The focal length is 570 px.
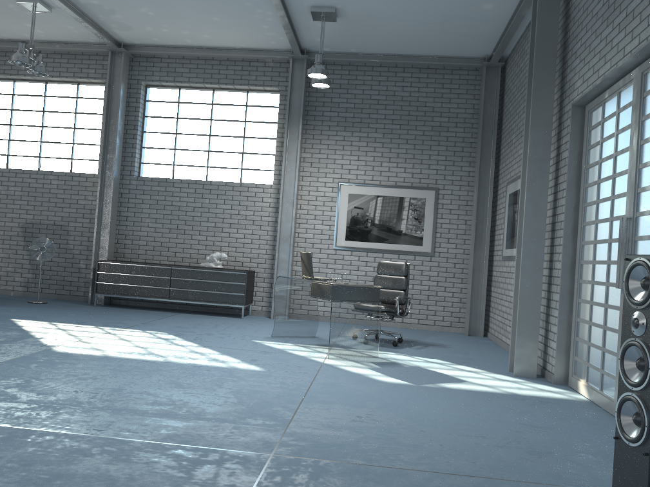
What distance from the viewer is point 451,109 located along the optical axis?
27.8 feet

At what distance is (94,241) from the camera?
864 centimetres

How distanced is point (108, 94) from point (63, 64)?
109 centimetres

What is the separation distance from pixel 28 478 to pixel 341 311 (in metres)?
3.51

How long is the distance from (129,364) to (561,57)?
4.82m

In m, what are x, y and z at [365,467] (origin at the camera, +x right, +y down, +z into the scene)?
(0.19, 1.05, 2.69)

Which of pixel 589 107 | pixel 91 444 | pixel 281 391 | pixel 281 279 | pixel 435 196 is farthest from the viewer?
pixel 435 196

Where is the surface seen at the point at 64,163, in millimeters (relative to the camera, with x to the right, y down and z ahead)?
(-4219, -1303, 9241)

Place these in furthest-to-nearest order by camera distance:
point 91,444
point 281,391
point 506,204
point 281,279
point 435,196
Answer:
1. point 435,196
2. point 506,204
3. point 281,279
4. point 281,391
5. point 91,444

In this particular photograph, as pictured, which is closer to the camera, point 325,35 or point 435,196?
point 325,35

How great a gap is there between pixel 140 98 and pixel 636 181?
735 centimetres

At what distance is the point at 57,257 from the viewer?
8995 millimetres

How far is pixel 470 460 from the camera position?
9.48 ft

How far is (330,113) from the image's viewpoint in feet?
28.4

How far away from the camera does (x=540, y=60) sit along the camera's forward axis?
17.4 ft

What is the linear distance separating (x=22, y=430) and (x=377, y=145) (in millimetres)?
6610

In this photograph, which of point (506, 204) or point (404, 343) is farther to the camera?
point (506, 204)

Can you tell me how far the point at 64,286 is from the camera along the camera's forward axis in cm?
897

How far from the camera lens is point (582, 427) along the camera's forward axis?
12.0 feet

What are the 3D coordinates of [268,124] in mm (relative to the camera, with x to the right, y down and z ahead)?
(-877, -1865, 8938)

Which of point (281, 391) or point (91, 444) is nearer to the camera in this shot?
point (91, 444)

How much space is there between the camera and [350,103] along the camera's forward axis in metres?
8.63

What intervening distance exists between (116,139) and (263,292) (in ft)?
10.5
